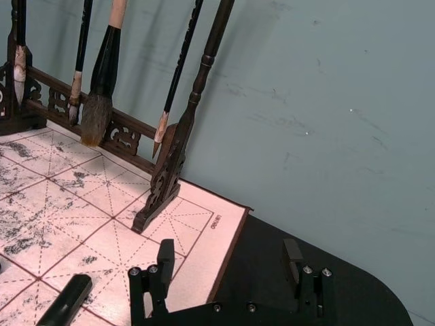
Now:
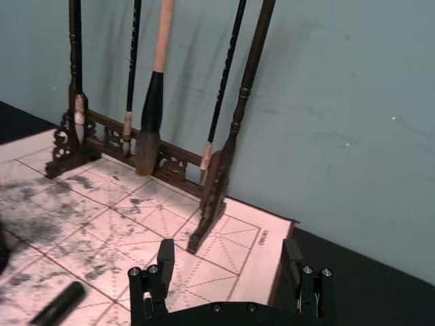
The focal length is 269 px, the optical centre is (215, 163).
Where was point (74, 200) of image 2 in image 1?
[4, 166]
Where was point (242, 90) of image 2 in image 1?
[205, 58]
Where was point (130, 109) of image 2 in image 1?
[80, 69]
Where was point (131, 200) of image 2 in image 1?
[74, 173]
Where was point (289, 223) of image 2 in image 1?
[243, 209]
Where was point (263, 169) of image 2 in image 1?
[221, 153]
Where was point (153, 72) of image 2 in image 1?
[109, 26]
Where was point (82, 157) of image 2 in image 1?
[21, 123]
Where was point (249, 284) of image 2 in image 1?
[196, 266]
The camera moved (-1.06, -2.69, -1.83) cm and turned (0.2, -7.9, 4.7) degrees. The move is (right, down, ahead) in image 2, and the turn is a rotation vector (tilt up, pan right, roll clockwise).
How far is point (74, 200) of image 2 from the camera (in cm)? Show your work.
In image 1: (4, 166)
Lens distortion: small
With the camera's turn undone = (4, 166) rotated by (-0.2, 7.9, -4.7) degrees = (59, 181)
Parallax in y = 181 - 200 = -19 px
Pixels from centre = 181 - 163 = 18 px
Depth = (focal length · move down - pixels from centre · move ahead) / parallax = (269 · (-2.69) - 18 · (-1.83)) / (-19) = (-723.61 - (-32.94)) / (-19) = -690.67 / (-19) = 36.4 cm
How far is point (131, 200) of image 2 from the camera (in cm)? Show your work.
In image 1: (74, 173)
Lens distortion: small
With the camera's turn undone = (74, 173) rotated by (-0.2, 7.9, -4.7) degrees = (120, 183)
Parallax in y = 183 - 200 = -17 px
Pixels from centre = 183 - 163 = 20 px
Depth = (focal length · move down - pixels from centre · move ahead) / parallax = (269 · (-2.69) - 20 · (-1.83)) / (-17) = (-723.61 - (-36.6)) / (-17) = -687.01 / (-17) = 40.4 cm
